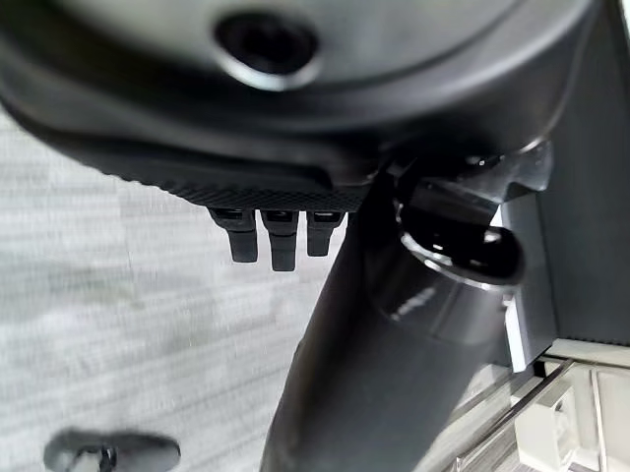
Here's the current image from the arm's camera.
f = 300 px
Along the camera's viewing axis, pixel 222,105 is 5.7 cm out.
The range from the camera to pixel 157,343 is 54.6 cm.
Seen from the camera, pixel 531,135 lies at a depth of 6.5 cm.
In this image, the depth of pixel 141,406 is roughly 52.7 cm.
